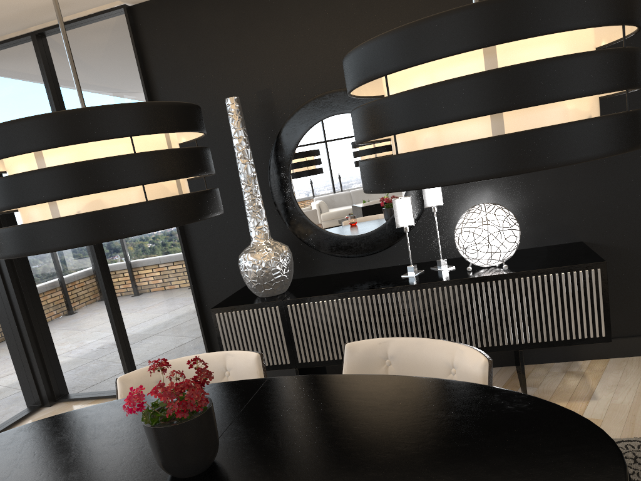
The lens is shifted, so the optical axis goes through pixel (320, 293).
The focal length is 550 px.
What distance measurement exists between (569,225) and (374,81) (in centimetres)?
252

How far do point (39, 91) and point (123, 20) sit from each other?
2.74ft

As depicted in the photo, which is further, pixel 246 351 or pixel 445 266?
pixel 445 266

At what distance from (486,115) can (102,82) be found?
3.65 metres

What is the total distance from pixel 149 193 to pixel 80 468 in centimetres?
89

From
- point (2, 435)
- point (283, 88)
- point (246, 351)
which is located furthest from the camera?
point (283, 88)

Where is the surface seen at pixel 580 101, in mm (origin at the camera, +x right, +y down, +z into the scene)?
(440, -324, 936)

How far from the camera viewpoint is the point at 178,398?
4.57ft

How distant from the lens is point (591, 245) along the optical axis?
3.36 metres

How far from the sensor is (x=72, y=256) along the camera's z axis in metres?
4.25

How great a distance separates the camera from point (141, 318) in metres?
4.25

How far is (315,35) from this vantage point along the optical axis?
3422 millimetres

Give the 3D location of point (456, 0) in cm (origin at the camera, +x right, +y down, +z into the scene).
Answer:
(79, -169, 319)

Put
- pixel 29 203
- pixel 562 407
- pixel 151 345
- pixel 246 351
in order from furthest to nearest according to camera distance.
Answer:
pixel 151 345 → pixel 246 351 → pixel 562 407 → pixel 29 203

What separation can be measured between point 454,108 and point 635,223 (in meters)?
2.92

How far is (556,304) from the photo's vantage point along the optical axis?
115 inches

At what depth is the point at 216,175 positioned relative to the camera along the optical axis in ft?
12.5

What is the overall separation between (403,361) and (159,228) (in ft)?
3.91

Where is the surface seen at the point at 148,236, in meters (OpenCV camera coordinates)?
(-1.26, -0.42, 4.05)

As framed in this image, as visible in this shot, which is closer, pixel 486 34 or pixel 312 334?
pixel 486 34

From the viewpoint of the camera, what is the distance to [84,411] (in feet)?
6.78

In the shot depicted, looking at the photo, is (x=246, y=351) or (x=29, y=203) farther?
(x=246, y=351)

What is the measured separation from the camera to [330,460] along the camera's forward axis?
1399 mm
